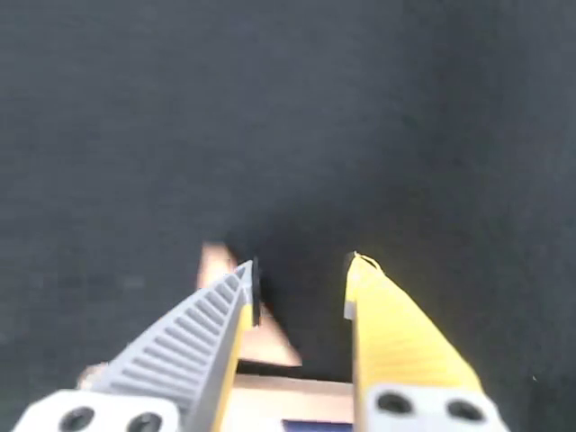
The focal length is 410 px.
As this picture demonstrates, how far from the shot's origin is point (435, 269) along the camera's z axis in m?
0.14

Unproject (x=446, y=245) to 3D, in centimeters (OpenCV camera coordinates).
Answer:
(5.7, 1.2, 13.9)

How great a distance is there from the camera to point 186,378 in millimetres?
83

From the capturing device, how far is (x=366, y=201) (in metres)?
0.13

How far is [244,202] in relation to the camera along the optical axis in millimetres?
126

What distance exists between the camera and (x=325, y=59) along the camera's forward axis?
0.12m

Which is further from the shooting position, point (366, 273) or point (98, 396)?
point (366, 273)

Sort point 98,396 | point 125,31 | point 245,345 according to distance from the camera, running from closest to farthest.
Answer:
point 98,396 → point 125,31 → point 245,345

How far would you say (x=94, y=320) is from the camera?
12.3cm

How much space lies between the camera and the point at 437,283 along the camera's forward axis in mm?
141

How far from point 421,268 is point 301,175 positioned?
53 mm

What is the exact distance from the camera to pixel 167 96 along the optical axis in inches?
4.61

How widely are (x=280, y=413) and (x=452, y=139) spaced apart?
10.5 cm

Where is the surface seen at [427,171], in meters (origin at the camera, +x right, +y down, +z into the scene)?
(0.049, -0.013, 0.134)

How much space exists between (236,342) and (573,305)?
129mm

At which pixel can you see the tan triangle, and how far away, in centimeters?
(270, 337), 13.4 centimeters

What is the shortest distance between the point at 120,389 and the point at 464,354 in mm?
119
